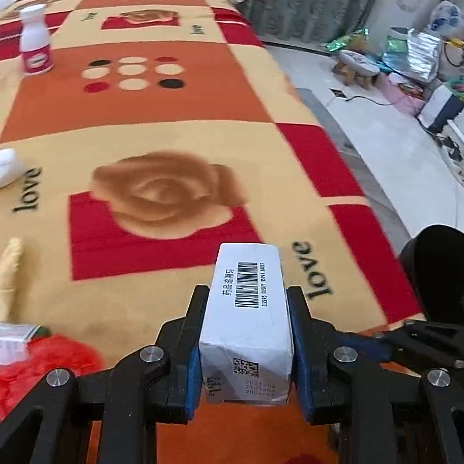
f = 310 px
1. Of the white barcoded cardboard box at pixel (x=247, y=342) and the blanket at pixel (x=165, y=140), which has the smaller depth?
the white barcoded cardboard box
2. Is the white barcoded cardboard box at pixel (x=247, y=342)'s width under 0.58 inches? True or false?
false
